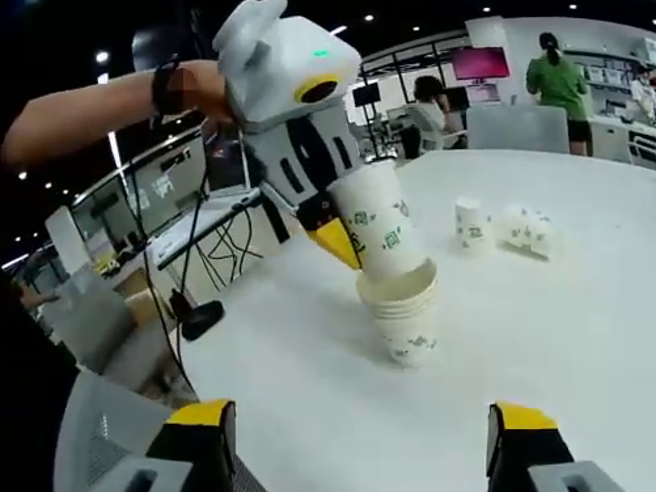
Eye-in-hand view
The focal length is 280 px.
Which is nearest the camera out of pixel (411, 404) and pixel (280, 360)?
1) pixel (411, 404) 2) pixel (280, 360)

1

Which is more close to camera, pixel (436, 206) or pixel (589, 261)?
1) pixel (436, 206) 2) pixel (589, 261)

2

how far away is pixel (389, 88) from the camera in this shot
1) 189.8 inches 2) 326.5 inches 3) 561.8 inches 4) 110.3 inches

1

